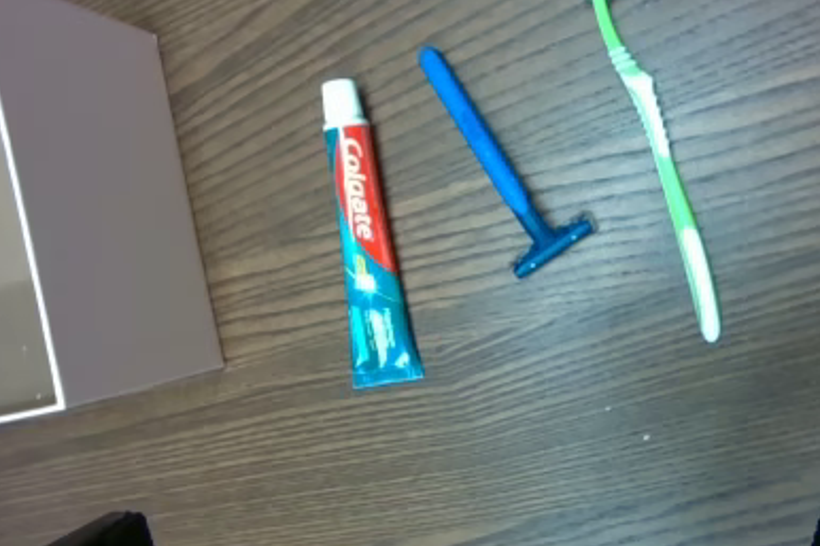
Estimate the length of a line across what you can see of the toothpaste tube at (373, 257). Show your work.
Physical size ≈ 14.5 cm
Opposite edges: (353, 81), (388, 383)
Size in the image = √((388 - 353)² + (383 - 81)²) = 304 px
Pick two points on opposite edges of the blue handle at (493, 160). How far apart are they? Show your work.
Physical size ≈ 10.0 cm
Opposite edges: (423, 48), (537, 229)
Size in the image = √((537 - 423)² + (229 - 48)²) = 214 px
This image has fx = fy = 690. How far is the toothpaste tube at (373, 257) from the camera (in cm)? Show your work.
Distance = focal length · physical size / size in the image = 690 · 14.5 / 304 = 32.9 cm
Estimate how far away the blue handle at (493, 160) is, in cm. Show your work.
Distance = focal length · physical size / size in the image = 690 · 10.0 / 214 = 32.2 cm
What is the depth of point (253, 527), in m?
0.379
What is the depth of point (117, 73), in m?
0.342
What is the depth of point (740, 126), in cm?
28.9
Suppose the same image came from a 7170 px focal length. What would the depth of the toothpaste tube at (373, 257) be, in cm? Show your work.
Distance = focal length · physical size / size in the image = 7170 · 14.5 / 304 = 342.0 cm
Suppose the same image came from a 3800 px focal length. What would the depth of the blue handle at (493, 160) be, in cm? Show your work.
Distance = focal length · physical size / size in the image = 3800 · 10.0 / 214 = 177.6 cm
